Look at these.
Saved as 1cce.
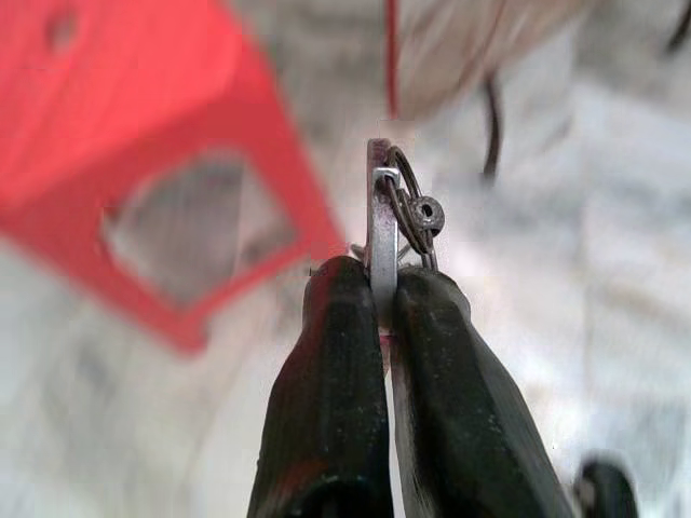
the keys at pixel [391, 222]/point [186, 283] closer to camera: The keys at pixel [391, 222].
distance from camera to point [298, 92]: 89.0 centimeters.
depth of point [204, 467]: 67.0 centimeters.
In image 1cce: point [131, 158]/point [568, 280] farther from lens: Point [568, 280].
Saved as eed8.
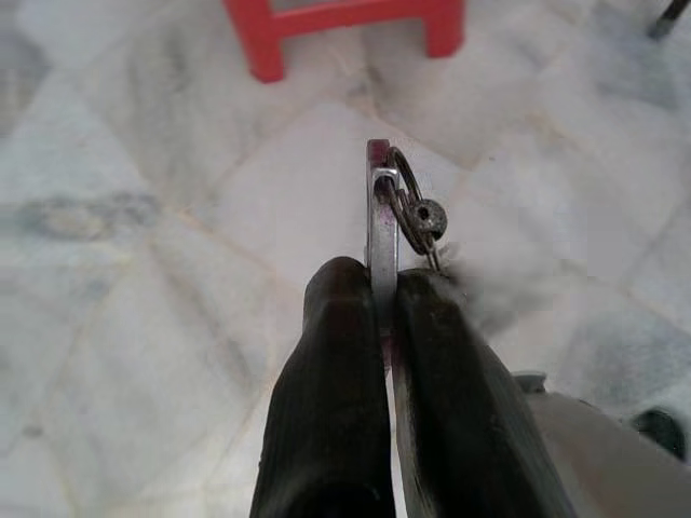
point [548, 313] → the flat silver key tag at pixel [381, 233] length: 61.7 centimeters.
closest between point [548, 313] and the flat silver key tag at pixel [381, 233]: The flat silver key tag at pixel [381, 233].
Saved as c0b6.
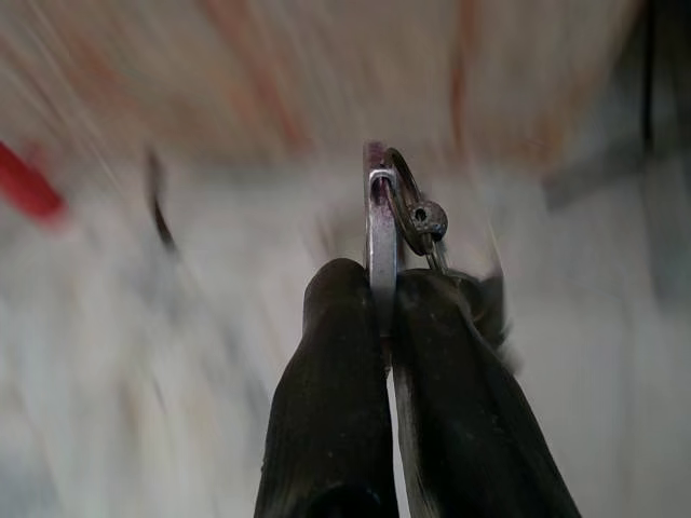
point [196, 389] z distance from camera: 75.3 centimeters.
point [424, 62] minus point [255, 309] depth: -34.7 centimeters.
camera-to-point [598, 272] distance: 79.5 centimeters.
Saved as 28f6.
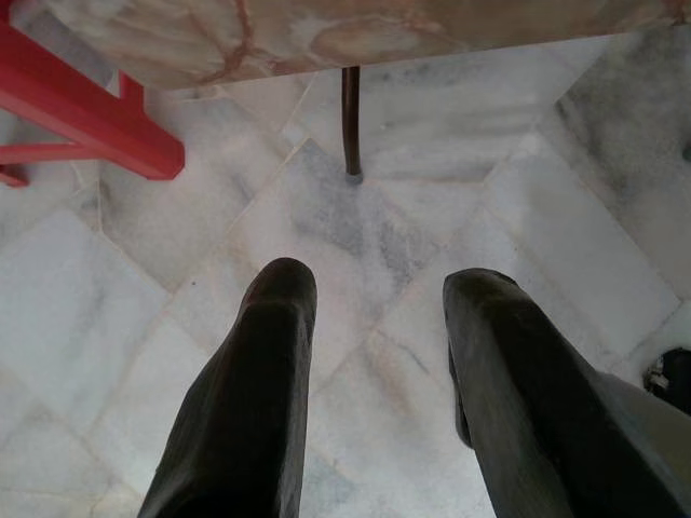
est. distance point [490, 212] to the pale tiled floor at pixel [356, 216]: 19.4 centimeters.
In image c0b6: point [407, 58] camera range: 45.9 centimeters.
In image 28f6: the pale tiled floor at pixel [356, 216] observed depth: 65.6 centimeters.
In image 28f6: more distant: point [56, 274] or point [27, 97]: Point [56, 274].
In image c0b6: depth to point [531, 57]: 43.6 centimeters.
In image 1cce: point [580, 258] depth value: 74.7 centimeters.
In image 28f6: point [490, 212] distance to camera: 62.8 centimeters.
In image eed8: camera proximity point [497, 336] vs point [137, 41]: Point [497, 336].
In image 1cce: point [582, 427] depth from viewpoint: 65.1 centimeters.
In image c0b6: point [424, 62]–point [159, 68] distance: 31.2 centimeters.
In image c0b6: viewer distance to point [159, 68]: 51.7 centimeters.
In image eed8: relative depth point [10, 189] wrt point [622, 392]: 15.4 centimeters.
